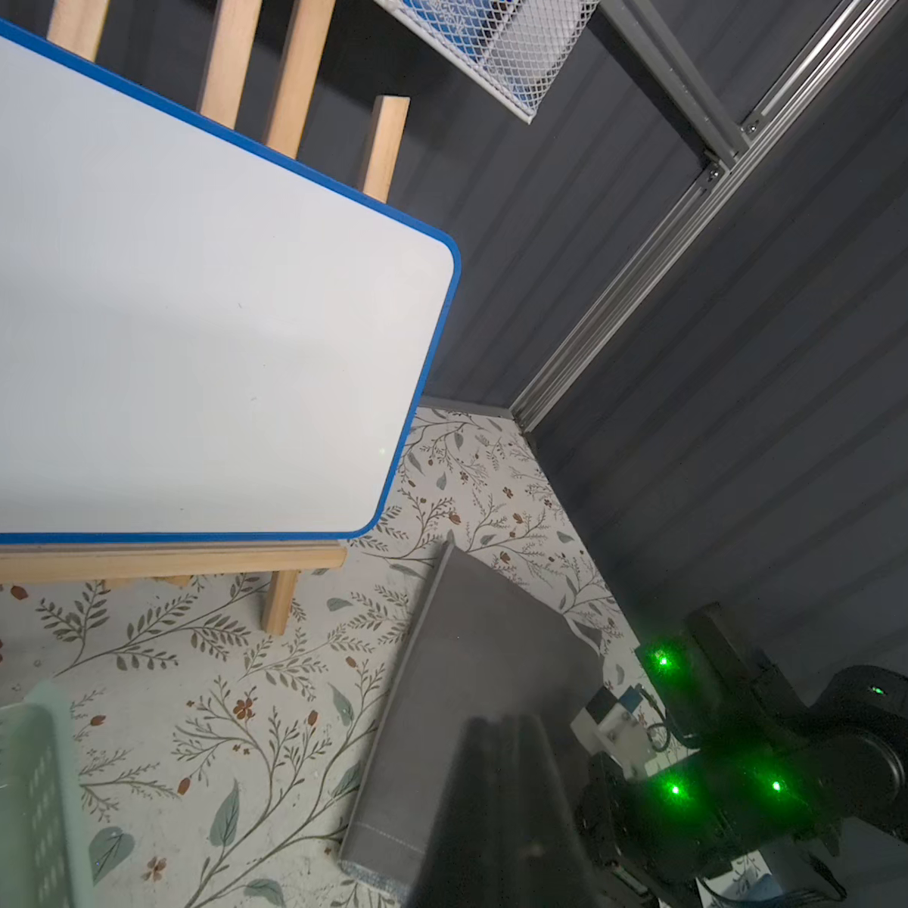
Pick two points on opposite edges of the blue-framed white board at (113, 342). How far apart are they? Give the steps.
True span: about 21.2 cm
Edge pixels: (113, 74), (113, 541)
Apparent span = 541 - 74 = 467 px
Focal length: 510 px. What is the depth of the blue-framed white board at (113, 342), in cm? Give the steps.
Distance from the camera = focal length * true span / apparent span = 510 * 21.2 / 467 = 23.2 cm
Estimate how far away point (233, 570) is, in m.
0.314
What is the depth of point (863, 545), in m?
0.545
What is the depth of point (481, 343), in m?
0.713
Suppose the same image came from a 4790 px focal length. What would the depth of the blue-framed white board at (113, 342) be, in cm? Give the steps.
Distance from the camera = focal length * true span / apparent span = 4790 * 21.2 / 467 = 217.4 cm
